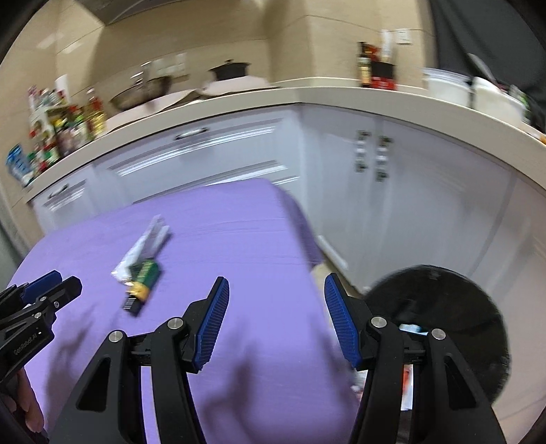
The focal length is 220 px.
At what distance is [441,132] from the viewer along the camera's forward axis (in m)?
0.275

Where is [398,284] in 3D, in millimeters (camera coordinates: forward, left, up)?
(280, -192, -95)

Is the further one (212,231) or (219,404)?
(212,231)

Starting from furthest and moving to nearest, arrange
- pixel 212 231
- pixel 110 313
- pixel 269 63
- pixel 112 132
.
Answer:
pixel 269 63 > pixel 112 132 > pixel 212 231 > pixel 110 313

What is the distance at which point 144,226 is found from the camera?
331 mm

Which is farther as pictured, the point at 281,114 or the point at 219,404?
the point at 281,114

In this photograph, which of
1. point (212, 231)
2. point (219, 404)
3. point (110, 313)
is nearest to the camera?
point (219, 404)

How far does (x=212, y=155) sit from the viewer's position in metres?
0.729

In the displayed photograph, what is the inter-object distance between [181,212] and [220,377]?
0.282 m

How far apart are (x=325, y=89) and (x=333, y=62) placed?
381 mm

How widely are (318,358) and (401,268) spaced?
1.599 feet

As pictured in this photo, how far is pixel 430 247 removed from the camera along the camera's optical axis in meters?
0.397

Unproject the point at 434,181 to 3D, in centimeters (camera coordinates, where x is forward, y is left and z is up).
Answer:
(34.6, -33.2, 8.5)

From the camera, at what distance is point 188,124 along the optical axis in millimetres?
637

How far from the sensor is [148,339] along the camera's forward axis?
6.9cm

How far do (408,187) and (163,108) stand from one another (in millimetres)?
788

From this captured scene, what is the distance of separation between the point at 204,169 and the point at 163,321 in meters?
0.651

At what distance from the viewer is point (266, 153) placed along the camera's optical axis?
807 mm

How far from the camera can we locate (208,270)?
0.231m

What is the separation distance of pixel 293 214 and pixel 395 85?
934 millimetres

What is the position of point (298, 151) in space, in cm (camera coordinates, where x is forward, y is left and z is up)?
(85.4, -10.5, 29.0)

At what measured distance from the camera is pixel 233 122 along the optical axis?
27.32 inches

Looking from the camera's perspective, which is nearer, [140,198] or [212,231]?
[212,231]
